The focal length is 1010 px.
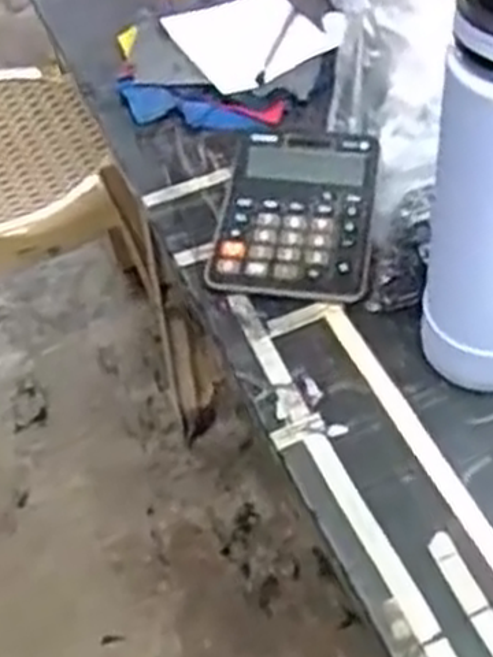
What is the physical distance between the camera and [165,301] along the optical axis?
4.248ft

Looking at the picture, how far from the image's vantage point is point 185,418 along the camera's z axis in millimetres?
1469

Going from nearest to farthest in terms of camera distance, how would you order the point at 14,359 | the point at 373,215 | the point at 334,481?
the point at 334,481
the point at 373,215
the point at 14,359

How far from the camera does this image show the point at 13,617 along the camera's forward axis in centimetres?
136.1

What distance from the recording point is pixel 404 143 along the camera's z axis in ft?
2.362

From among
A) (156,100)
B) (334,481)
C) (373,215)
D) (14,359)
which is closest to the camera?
(334,481)

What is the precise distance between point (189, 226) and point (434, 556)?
282 millimetres

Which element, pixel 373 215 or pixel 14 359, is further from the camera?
pixel 14 359

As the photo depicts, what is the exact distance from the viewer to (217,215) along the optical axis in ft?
2.241

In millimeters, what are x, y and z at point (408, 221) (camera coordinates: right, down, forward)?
(103, -68, 629)

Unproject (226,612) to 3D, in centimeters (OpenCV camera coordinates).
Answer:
(-2.4, 35.8, 133.6)

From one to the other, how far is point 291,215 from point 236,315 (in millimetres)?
84

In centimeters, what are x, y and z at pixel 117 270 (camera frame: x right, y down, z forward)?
(-21.9, -10.1, 172.4)

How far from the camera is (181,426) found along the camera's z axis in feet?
4.887

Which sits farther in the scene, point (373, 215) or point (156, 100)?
point (156, 100)

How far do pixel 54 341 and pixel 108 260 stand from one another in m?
0.165

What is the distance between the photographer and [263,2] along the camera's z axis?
82.2 cm

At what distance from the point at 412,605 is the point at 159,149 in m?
0.384

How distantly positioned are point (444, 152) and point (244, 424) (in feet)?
3.445

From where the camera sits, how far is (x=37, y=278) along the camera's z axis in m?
1.759

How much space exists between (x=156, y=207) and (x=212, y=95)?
12.0 centimetres

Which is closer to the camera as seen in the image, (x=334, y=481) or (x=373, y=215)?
(x=334, y=481)

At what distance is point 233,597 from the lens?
135.3 cm
